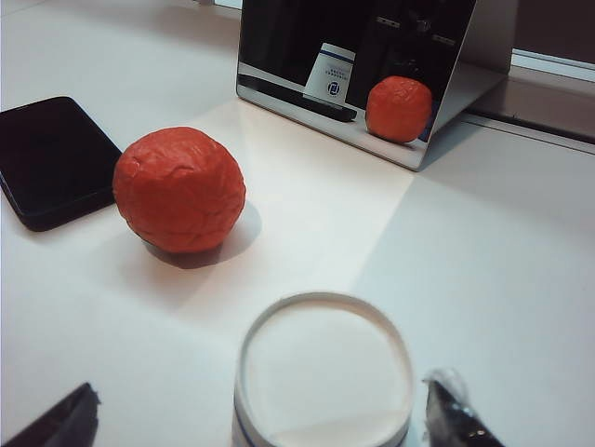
Ignore everything else; how wide is the orange ball @ 178,182? (Unit: centimetres)
7.1 cm
please estimate depth for the black phone
(Unit: centimetres)
31.7 cm
